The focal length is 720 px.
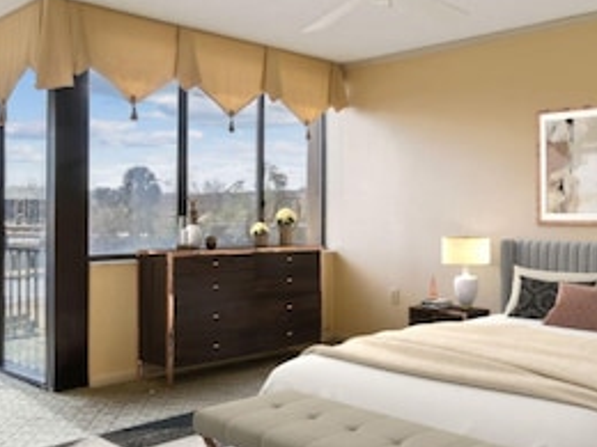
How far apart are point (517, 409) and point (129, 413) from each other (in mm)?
2551

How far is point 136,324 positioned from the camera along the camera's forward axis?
17.6 ft

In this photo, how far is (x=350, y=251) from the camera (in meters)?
6.80

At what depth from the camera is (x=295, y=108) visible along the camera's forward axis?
6350 mm

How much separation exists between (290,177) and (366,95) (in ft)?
3.43

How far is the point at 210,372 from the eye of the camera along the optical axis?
5.58 meters

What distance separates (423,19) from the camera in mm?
5302

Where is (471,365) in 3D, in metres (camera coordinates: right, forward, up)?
(0.78, 3.30, -0.64)

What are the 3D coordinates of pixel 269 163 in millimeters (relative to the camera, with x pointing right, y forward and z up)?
(-271, 6647, 555)

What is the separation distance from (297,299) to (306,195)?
1.29 m

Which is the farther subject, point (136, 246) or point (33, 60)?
point (136, 246)

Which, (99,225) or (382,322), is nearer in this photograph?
(99,225)

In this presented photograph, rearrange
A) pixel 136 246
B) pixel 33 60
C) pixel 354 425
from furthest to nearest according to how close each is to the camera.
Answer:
pixel 136 246 → pixel 33 60 → pixel 354 425

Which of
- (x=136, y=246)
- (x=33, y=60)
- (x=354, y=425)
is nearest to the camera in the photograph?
(x=354, y=425)

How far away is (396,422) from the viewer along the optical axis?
111 inches

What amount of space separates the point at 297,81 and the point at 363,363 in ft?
11.4

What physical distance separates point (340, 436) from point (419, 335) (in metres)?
1.39

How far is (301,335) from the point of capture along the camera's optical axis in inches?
240

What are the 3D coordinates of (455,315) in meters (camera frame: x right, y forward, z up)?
(1.15, 5.35, -0.67)

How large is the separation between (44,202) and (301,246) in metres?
2.41

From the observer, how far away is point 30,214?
5.37 m

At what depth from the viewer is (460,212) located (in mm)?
5924
